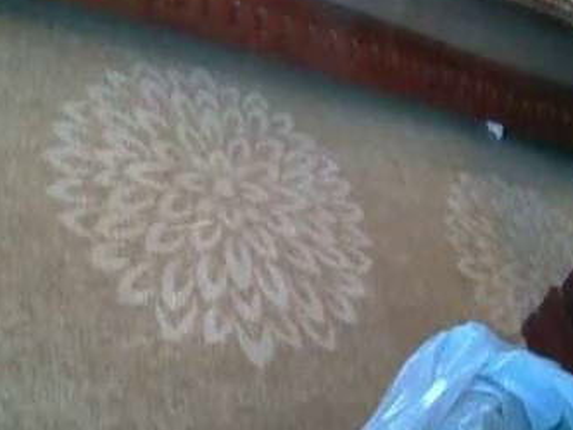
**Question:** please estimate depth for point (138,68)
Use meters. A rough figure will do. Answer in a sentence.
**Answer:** Looking through the camera, point (138,68) is about 0.87 meters away.

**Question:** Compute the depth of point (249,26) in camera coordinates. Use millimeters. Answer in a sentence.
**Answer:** Looking through the camera, point (249,26) is about 834 millimeters away.

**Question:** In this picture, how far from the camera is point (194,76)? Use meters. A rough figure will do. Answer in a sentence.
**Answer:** Point (194,76) appears at a camera distance of 0.91 meters.

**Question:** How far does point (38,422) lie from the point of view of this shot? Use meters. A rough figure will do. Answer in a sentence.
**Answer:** From the lens, point (38,422) is about 0.48 meters away.

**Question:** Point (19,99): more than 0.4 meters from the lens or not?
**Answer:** yes

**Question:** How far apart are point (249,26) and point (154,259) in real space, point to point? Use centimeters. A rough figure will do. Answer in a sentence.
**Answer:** distance from point (249,26) to point (154,259) is roughly 32 centimeters

